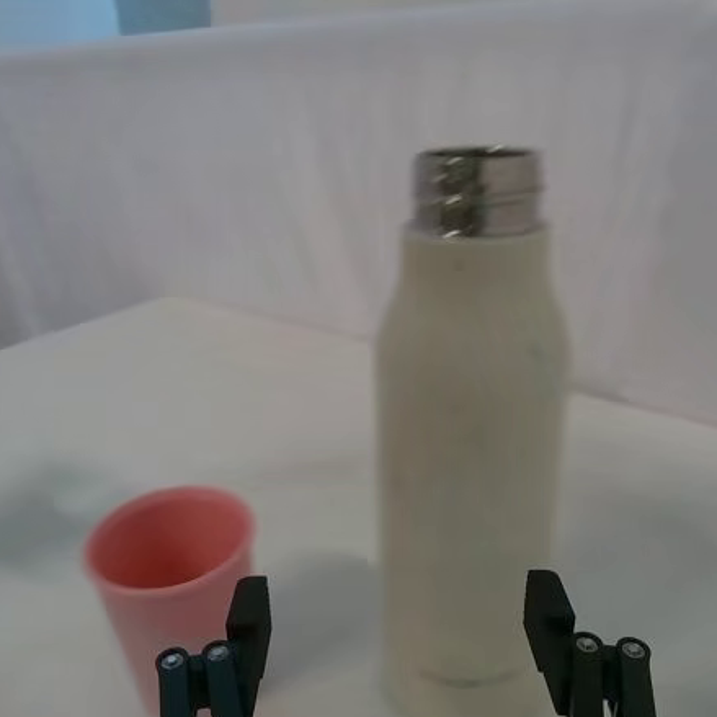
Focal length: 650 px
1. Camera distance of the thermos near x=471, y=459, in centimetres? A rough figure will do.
Around 21cm.
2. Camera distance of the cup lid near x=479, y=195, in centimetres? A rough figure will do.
Around 18cm.
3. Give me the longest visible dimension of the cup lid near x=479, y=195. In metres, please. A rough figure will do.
Around 0.04m.
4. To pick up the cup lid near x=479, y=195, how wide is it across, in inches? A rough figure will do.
Around 1in.
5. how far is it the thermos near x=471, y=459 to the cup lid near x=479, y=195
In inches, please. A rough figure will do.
Around 3in.
